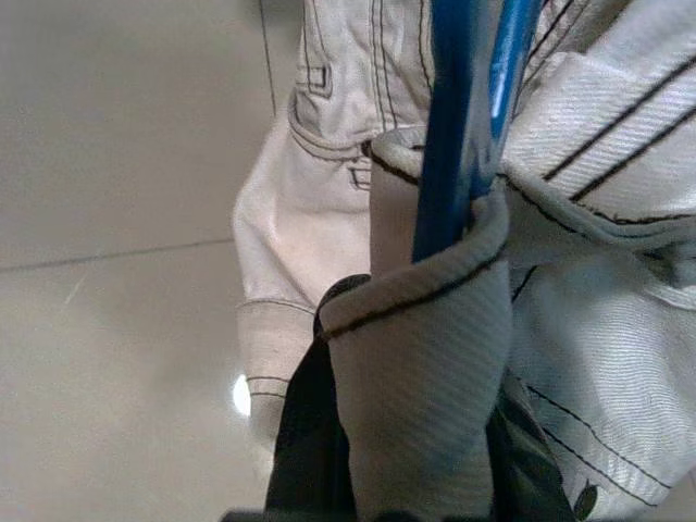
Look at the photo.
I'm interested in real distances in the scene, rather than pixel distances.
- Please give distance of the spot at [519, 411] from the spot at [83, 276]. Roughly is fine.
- 75 centimetres
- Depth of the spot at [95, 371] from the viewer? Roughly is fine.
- 66 centimetres
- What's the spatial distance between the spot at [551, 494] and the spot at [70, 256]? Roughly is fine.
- 78 centimetres
